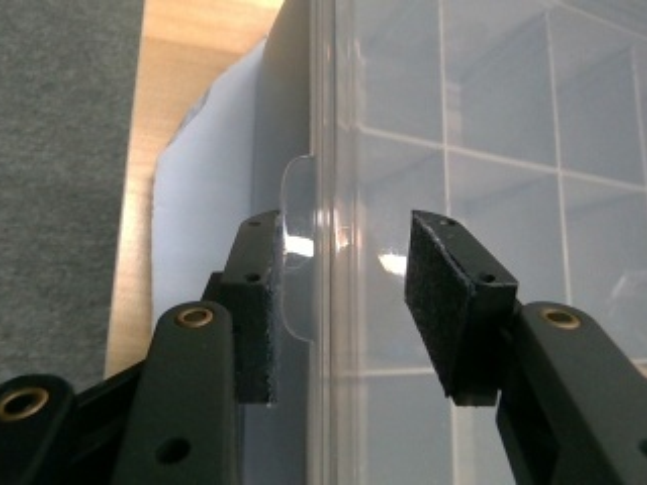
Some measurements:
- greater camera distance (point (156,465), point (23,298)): point (23,298)
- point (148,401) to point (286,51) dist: 5 inches
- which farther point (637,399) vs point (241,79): point (241,79)
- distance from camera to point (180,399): 2 inches
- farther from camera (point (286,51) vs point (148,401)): point (286,51)
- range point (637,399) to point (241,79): 7 inches
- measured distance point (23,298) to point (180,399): 32 inches
